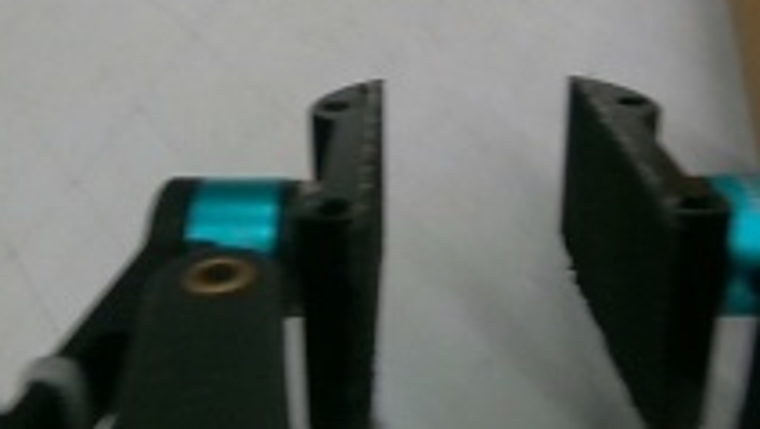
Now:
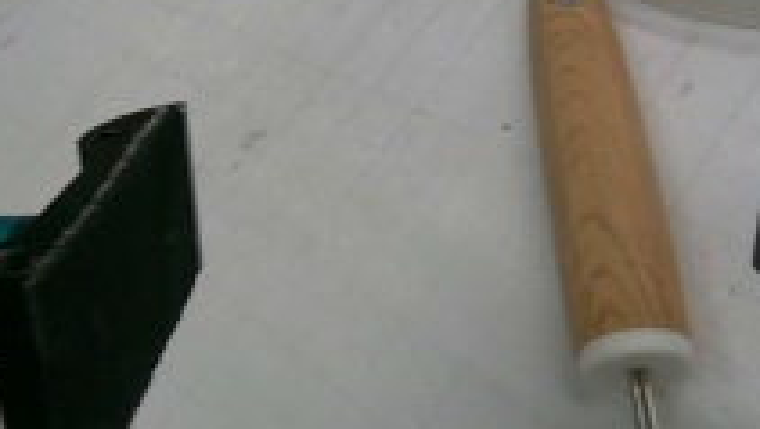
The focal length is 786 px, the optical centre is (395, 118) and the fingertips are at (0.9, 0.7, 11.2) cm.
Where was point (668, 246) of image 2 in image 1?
out of view
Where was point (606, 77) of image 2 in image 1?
out of view
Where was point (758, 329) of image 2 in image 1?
out of view
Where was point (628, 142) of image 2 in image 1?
out of view
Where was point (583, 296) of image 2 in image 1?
out of view
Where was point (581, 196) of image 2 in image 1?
out of view
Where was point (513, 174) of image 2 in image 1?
out of view
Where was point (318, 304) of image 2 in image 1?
[409, 135]
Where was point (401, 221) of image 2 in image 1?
[513, 34]
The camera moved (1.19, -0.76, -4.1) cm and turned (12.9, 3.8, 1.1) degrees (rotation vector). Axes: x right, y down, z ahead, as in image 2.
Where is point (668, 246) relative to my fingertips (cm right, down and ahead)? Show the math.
Match in image 1: out of view, so can't triangulate
Depth ≈ 15.2 cm
Right of the camera = (x - centre x) × depth / focal length = (668 - 395) × 15.2 / 786 = 5.3 cm
Down from the camera = (y - centre y) × depth / focal length = (246 - 118) × 15.2 / 786 = 2.5 cm
Offset = (right, down, depth) - fingertips = (5.3, 2.5, 15.2) - (0.9, 0.7, 11.2) = (4.4, 1.8, 4.0) cm
Between the fingers? no
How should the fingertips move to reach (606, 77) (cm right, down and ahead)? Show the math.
Match in image 1: out of view, so can't triangulate
Depth ≈ 17.9 cm
Right of the camera = (x - centre x) × depth / focal length = (606 - 395) × 17.9 / 786 = 4.8 cm
Down from the camera = (y - centre y) × depth / focal length = (77 - 118) × 17.9 / 786 = -0.9 cm
Offset = (right, down, depth) - fingertips = (4.8, -0.9, 17.9) - (0.9, 0.7, 11.2) = (3.9, -1.6, 6.7) cm
Between the fingers? no
